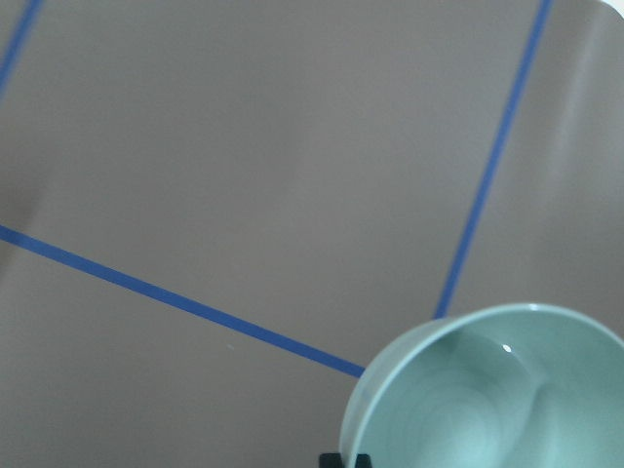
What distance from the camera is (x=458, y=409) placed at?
8.30 inches

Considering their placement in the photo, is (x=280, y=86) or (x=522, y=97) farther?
(x=522, y=97)

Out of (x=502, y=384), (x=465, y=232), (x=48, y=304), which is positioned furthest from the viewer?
(x=465, y=232)

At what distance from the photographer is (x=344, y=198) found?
1.333 feet

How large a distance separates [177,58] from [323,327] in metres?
0.26

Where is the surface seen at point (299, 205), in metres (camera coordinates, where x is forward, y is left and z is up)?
(0.400, 0.011, 0.028)

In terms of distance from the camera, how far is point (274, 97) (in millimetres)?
400

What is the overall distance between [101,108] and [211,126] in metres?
0.09

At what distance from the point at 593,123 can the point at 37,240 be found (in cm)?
52.0

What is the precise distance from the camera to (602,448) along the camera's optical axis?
0.20 meters

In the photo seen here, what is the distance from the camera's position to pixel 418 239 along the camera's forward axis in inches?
16.37

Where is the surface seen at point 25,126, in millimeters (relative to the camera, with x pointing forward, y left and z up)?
(367, 233, 90)

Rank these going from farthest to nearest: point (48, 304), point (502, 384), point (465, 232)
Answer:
point (465, 232), point (48, 304), point (502, 384)

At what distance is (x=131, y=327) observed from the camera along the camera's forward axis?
1.228ft

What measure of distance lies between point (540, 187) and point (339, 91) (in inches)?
8.43

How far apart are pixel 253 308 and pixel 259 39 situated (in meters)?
0.24

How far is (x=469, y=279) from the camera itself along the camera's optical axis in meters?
0.42

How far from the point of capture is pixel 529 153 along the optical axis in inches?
17.16

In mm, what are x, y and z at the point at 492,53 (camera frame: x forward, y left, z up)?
(434, -173, 176)

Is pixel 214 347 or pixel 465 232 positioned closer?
pixel 214 347

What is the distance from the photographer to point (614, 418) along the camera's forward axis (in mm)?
194

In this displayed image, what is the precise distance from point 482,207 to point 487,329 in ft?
0.79

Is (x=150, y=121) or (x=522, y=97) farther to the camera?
(x=522, y=97)
